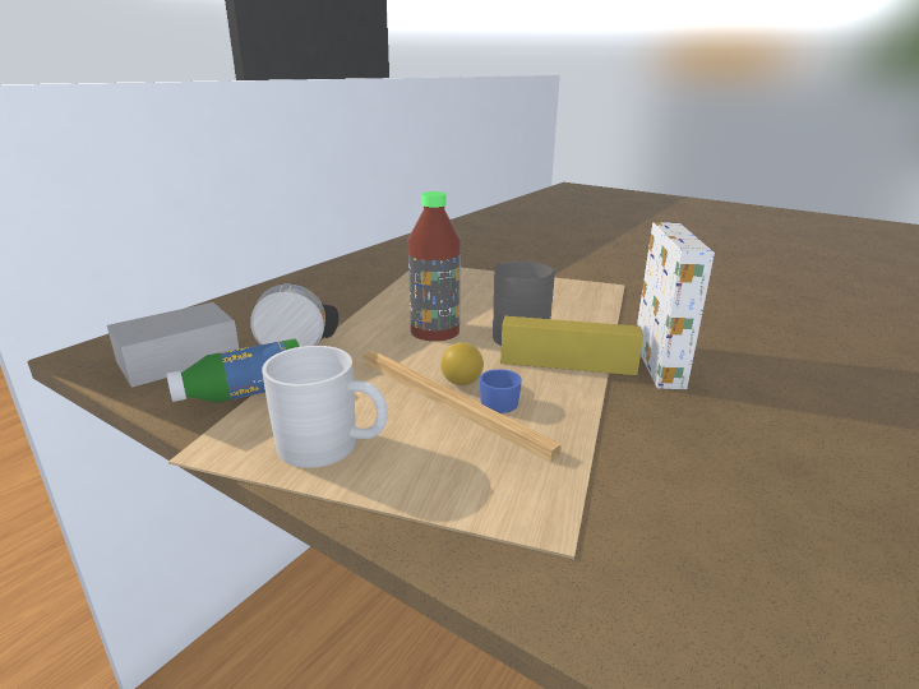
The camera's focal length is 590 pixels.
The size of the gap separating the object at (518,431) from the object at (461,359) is 13 millimetres.
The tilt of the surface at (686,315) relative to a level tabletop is 90°.
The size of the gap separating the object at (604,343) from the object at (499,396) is 69 millimetres.
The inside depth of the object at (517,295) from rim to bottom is 92 millimetres.
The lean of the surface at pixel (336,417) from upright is 1°.
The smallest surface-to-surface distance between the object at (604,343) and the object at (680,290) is 14 millimetres.
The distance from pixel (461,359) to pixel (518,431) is 116 millimetres.
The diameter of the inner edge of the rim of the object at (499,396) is 39 millimetres.
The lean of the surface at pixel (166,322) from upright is 90°.
